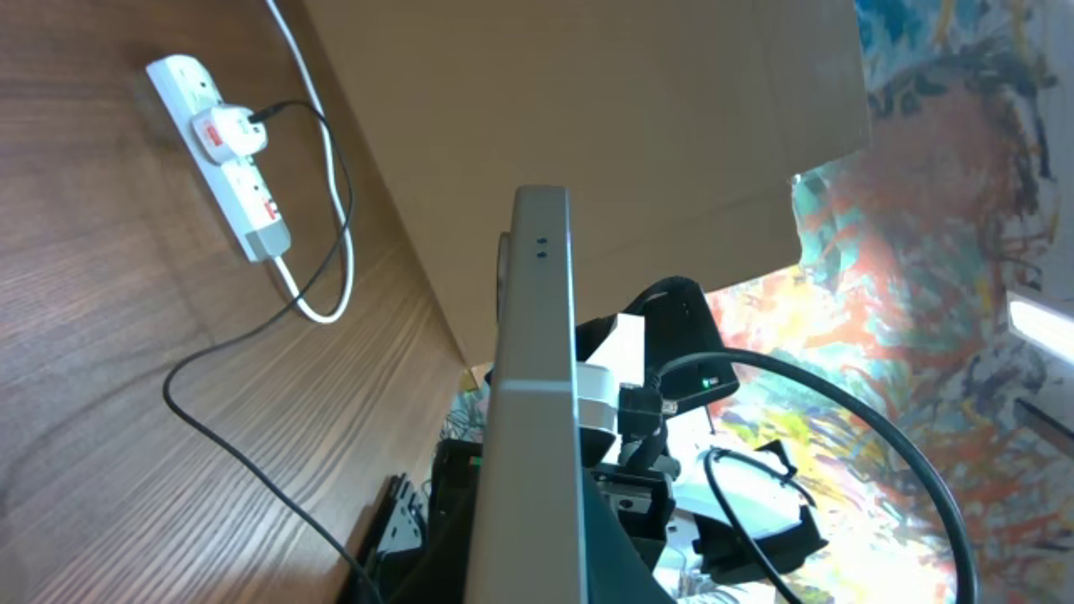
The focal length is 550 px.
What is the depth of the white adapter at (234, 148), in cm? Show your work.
Physical size ≈ 6.8 cm
Edges: (200, 167), (264, 133)
Apparent size = √((264 - 200)² + (167 - 133)²) = 72 px
Depth = focal length · physical size / apparent size = 550 · 6.8 / 72 = 51.9 cm
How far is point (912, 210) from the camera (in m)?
2.372
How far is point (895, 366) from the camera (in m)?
2.619
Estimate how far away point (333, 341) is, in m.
0.663
